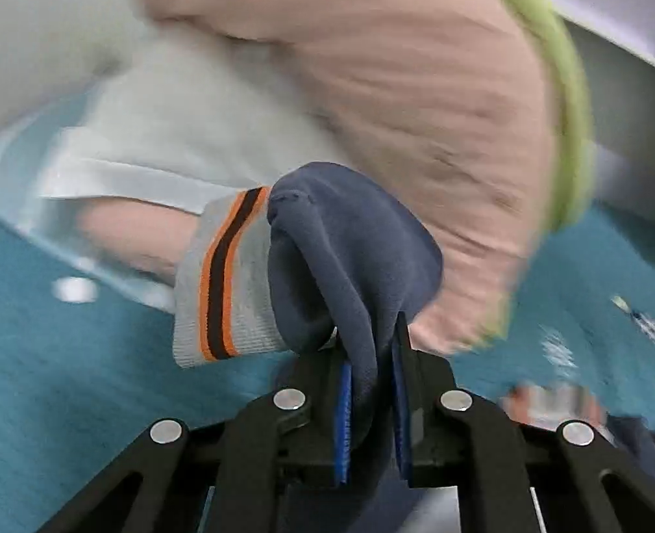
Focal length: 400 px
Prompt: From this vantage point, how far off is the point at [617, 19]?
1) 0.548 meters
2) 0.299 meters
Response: 1)

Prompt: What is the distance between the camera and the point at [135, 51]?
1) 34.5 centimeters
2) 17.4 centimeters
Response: 1)

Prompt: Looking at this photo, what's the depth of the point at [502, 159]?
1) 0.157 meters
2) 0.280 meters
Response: 2)

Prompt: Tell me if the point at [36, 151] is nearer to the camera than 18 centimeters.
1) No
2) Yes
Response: 1)

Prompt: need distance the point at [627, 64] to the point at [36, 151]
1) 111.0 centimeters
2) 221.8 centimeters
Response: 1)

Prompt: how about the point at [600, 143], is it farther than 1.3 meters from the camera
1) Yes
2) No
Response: 2)

